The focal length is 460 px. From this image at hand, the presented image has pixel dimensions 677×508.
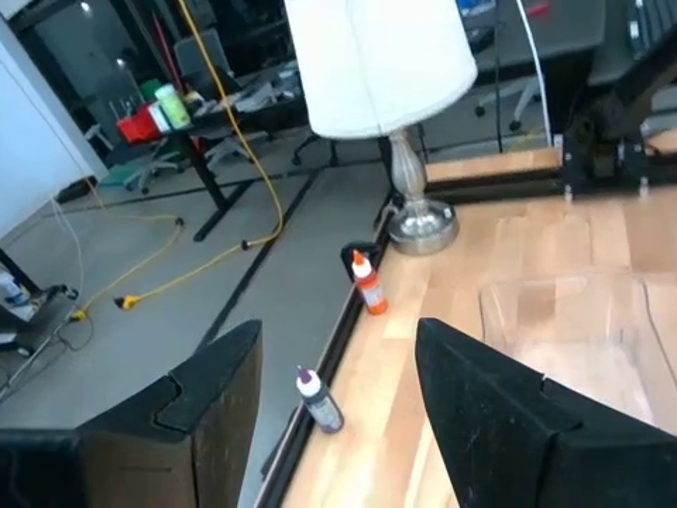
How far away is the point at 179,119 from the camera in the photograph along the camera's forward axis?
2.666 metres

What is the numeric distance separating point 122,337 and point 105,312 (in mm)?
409

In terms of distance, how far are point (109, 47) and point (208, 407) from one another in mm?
5453

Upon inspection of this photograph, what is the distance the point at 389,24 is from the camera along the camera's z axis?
0.578 meters

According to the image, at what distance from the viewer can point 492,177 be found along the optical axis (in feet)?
3.075

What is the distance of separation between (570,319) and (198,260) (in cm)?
274.5

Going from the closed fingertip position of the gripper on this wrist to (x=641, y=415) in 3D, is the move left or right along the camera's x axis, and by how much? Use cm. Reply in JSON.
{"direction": "right", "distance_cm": 32.1}

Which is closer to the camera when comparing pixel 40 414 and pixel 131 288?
pixel 40 414

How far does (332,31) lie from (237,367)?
0.600 metres

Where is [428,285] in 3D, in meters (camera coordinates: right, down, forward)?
(0.147, 0.053, 0.777)

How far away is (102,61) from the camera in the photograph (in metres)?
4.616

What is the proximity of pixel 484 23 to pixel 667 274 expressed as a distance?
0.829 meters

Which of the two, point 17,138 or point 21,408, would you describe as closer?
point 21,408

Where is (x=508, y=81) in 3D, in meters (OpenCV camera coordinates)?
(0.389, -0.398, 1.086)

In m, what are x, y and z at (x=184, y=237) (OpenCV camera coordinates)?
(-1.189, -0.123, 3.421)

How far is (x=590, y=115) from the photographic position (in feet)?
2.495

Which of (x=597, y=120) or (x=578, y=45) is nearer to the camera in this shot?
(x=597, y=120)

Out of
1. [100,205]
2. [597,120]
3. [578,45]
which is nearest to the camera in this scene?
[597,120]

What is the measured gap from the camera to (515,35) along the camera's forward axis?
43.96 inches

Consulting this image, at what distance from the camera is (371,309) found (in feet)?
2.494

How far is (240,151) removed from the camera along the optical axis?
4.532 meters

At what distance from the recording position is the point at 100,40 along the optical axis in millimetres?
4464

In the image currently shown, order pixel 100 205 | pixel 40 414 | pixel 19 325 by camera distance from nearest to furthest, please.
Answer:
pixel 40 414 → pixel 19 325 → pixel 100 205

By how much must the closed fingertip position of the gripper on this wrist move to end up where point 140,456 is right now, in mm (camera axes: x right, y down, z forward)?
(-20, -1, -69)

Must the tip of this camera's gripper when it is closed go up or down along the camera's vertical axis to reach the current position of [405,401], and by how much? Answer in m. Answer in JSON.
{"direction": "down", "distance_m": 0.177}

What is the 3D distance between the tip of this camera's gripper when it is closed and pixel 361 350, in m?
0.614

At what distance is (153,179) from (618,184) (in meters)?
4.785
